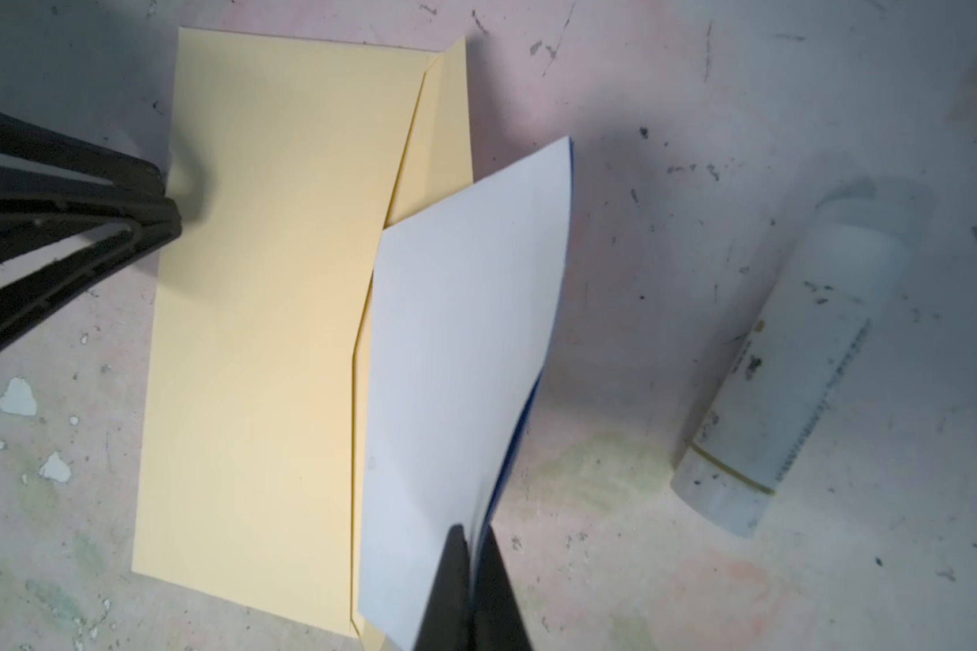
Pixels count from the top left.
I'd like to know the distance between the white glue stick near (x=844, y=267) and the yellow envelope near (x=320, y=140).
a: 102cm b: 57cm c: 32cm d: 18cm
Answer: d: 18cm
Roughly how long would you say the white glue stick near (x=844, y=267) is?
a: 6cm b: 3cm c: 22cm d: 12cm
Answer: d: 12cm
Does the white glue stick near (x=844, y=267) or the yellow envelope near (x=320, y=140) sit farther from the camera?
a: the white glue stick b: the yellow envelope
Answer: b: the yellow envelope
